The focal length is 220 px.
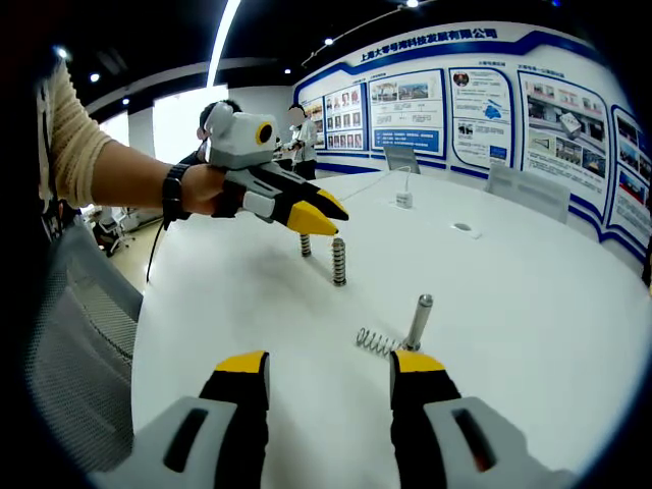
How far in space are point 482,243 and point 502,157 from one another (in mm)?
1812

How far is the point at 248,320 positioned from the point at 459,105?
93.33 inches

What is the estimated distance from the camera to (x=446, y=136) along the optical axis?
5.786 ft

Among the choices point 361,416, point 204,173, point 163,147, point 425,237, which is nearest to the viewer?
point 361,416

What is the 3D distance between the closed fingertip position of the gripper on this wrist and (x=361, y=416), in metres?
0.058

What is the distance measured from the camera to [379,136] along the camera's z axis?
2.542 metres

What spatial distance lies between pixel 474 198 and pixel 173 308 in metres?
0.895

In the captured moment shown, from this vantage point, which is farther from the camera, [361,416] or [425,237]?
[425,237]

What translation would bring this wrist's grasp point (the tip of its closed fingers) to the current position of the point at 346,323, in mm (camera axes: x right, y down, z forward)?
(12, 10, 78)

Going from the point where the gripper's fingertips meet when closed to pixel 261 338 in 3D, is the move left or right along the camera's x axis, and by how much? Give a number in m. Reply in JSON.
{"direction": "left", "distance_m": 0.070}

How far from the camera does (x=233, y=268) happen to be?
0.300m

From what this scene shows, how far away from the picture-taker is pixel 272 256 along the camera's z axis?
33.0 cm

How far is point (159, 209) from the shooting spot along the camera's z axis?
0.218 meters

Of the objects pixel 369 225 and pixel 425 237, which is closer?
pixel 425 237

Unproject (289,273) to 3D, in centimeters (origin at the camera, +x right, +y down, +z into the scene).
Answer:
(-5.5, 3.0, 28.6)

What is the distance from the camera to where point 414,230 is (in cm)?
39.5

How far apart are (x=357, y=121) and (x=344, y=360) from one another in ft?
10.836

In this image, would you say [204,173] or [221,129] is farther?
[204,173]

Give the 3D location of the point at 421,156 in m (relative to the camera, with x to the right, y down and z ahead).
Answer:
(1.040, -1.088, 2.152)

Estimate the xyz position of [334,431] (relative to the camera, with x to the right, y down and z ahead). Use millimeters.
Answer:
(3, 123, 109)

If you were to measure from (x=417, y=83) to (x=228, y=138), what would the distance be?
8.385 ft

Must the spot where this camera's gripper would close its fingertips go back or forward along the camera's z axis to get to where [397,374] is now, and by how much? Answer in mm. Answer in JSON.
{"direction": "back", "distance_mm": 45}

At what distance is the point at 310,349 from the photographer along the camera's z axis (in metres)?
0.176

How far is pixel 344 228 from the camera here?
41.3 cm

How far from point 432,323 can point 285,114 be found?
199.80 inches

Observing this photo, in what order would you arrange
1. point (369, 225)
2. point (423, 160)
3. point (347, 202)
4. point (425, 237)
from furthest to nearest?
point (423, 160) > point (347, 202) > point (369, 225) > point (425, 237)

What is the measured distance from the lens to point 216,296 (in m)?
0.241
